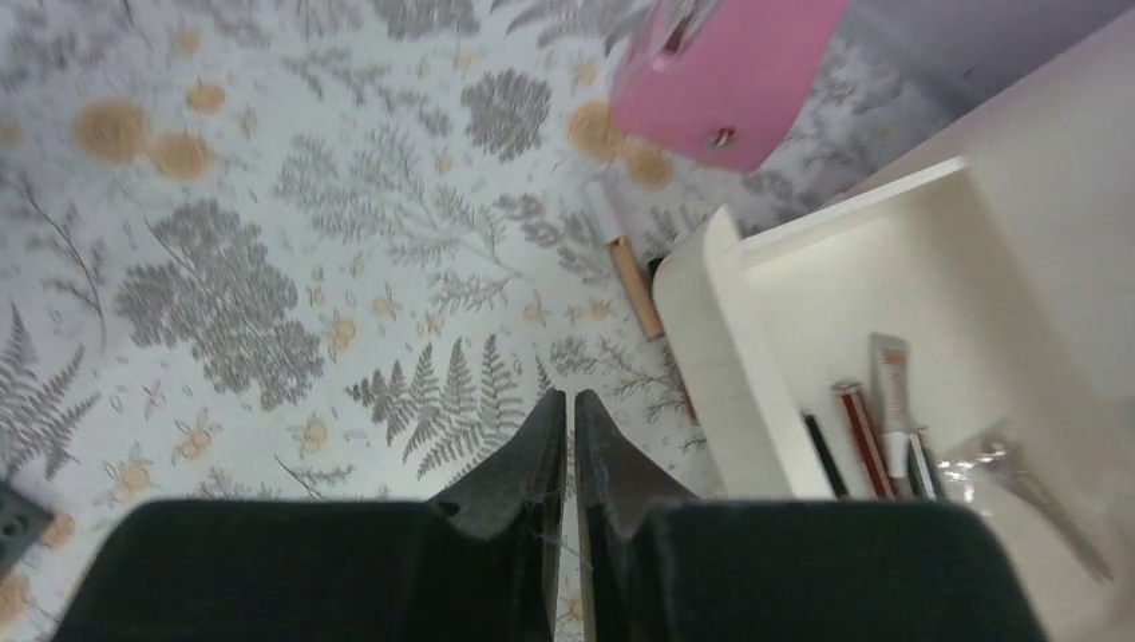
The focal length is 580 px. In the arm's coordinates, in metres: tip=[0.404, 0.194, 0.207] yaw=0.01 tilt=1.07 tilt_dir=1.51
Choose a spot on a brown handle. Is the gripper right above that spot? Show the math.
Brown handle: pixel (628, 270)
Where the gripper would land: (527, 422)
Gap right in the image ≈ 0.060 m
Gap up in the image ≈ 0.092 m
Image right, in the arm's axes = (cos(yaw), sin(yaw)) = (cos(0.01), sin(0.01)) = (1.000, 0.010)
Image up, in the arm's axes = (-sin(yaw), cos(yaw)) = (-0.010, 1.000)
Move = gap right * image right + gap up * image up = 0.060 * (1.000, 0.010) + 0.092 * (-0.010, 1.000) = (0.059, 0.093) m
Goal = tip + move = (0.404, 0.194) + (0.059, 0.093) = (0.463, 0.287) m
Length of the move = sqrt(0.059^2 + 0.093^2) = 0.110 m
Lined up (within 0.02 m)? 0.110 >= 0.02, so no
